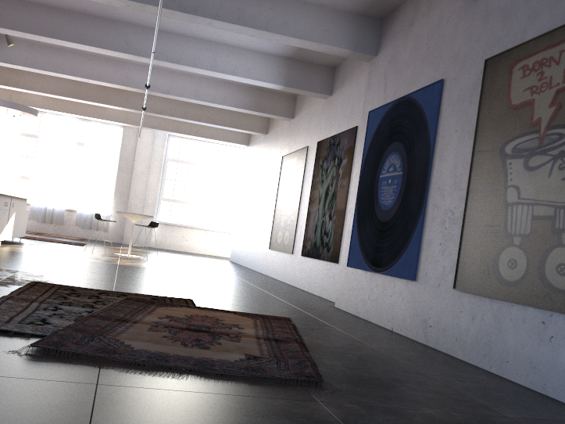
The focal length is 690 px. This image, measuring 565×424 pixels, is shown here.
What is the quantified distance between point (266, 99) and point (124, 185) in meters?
9.11

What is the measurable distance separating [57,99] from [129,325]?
52.2 feet

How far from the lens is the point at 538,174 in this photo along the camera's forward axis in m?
5.14

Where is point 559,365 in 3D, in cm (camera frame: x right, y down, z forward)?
(187, 104, 456)

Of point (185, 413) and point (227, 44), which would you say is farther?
point (227, 44)

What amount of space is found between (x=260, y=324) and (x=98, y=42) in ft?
23.1

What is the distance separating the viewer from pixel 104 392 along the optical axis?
3.16 meters

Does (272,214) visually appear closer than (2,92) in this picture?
Yes

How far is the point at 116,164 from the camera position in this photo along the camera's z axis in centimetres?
2273

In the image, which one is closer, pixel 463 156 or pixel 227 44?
pixel 463 156

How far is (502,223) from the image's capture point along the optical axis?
5.53 metres

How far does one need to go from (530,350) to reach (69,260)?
829cm

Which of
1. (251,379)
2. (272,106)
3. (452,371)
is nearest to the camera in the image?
(251,379)

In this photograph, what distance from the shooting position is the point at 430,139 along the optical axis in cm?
721

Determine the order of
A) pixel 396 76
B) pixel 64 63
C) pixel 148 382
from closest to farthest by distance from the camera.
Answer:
pixel 148 382 < pixel 396 76 < pixel 64 63

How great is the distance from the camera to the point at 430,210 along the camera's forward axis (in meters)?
6.98

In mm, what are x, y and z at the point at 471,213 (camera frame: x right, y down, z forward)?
(1683, 10, 6080)

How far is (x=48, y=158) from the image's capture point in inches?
872

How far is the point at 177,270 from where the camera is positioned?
41.9ft

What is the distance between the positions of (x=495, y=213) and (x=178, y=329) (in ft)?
8.97

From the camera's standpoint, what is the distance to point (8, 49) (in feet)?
45.7

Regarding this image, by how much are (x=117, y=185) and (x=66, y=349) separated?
757 inches

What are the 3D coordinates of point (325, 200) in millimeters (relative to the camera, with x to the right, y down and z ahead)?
(727, -189, 11656)
